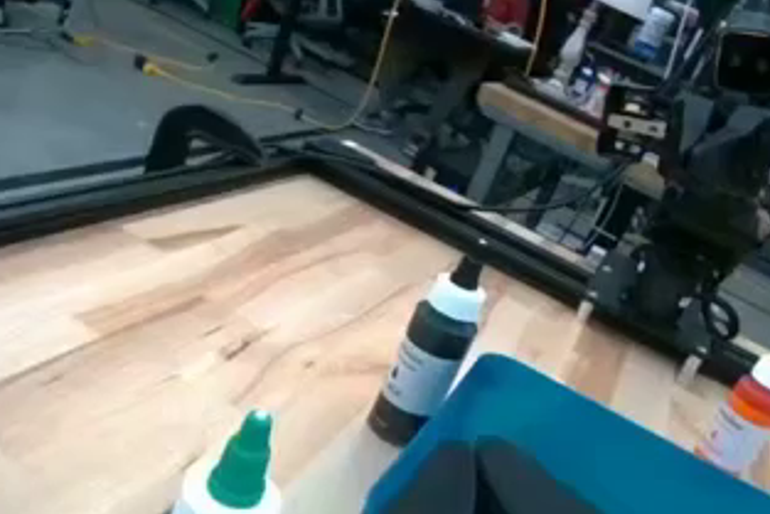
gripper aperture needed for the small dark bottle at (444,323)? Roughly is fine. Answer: 3 centimetres
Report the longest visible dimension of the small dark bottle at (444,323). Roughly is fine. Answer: 11 centimetres
